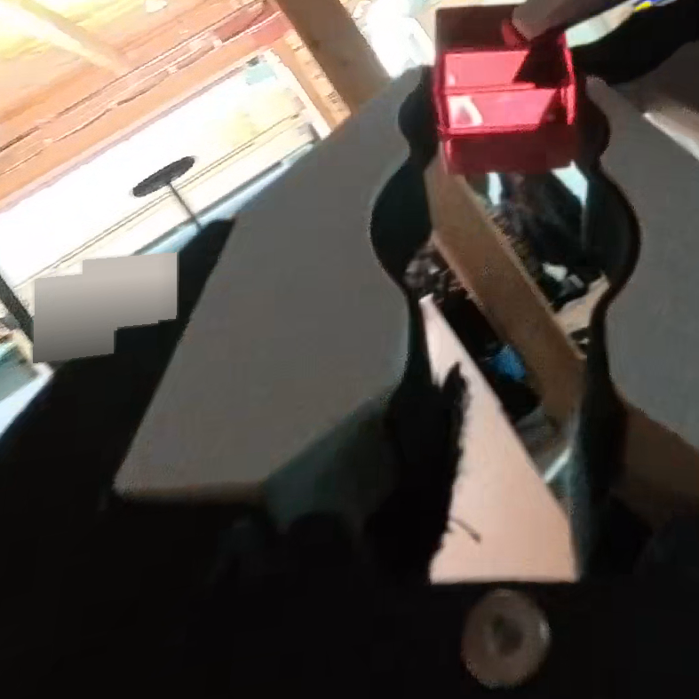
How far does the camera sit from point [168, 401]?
roughly 8.1 cm
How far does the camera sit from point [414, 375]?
roughly 7.8 cm
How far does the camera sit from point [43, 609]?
roughly 6.9 cm
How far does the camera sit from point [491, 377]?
roughly 278.5 cm
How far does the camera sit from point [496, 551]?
roughly 70.2 cm
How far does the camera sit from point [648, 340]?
roughly 7.5 cm
